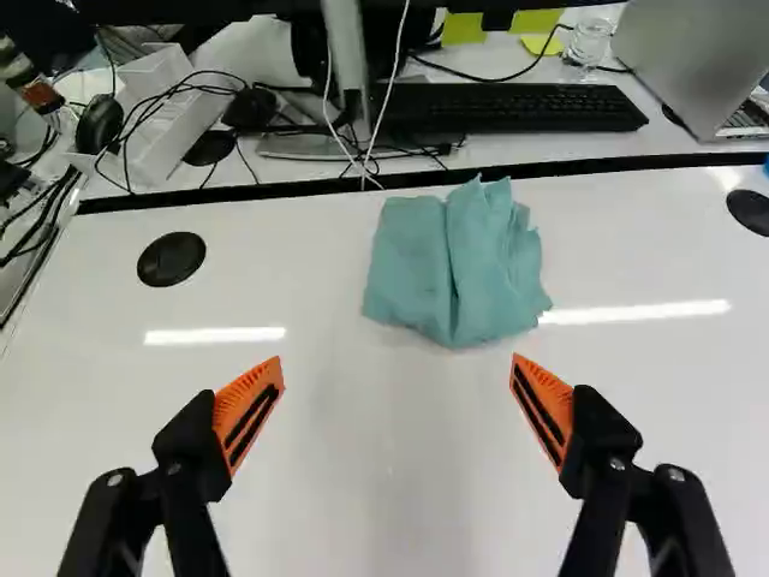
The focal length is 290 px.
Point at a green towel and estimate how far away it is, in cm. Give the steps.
Position in the image: (458, 261)
Edge pixels: (367, 287), (540, 245)
Apparent span = √((540 − 367)² + (287 − 245)²) = 178 px
True span ≈ 21.8 cm
Depth = focal length × true span ÷ apparent span = 290 × 21.8 ÷ 178 = 35.5 cm
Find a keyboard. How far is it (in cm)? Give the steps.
Position in the image: (421, 108)
Edge pixels: (387, 109), (637, 109)
Apparent span = 637 − 387 = 250 px
True span ≈ 40.4 cm
Depth = focal length × true span ÷ apparent span = 290 × 40.4 ÷ 250 = 46.9 cm
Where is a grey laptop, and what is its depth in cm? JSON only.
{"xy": [698, 53], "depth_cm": 41.2}
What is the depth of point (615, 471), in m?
0.101
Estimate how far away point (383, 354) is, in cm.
31.6
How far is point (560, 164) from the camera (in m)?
0.441
